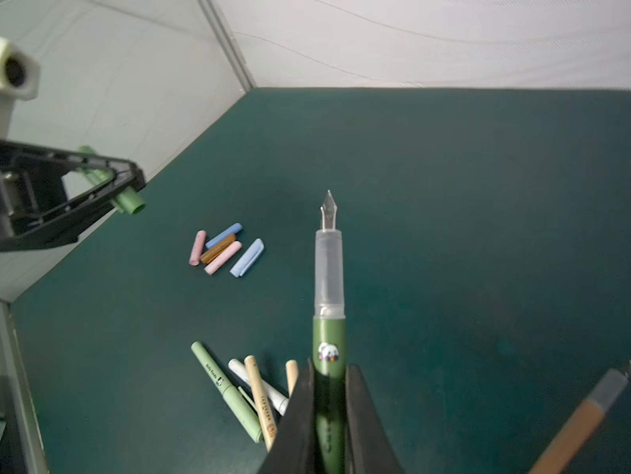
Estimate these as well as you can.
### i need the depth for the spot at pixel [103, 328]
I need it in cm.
Roughly 41.3 cm from the viewpoint.

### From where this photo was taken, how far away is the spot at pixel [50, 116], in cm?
About 54.3 cm from the camera.

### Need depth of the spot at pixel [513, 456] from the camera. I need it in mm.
184 mm from the camera.

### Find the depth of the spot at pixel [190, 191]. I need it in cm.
56.0 cm.

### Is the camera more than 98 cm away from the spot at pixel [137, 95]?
No.

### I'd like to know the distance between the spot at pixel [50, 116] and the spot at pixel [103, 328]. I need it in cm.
42.0 cm

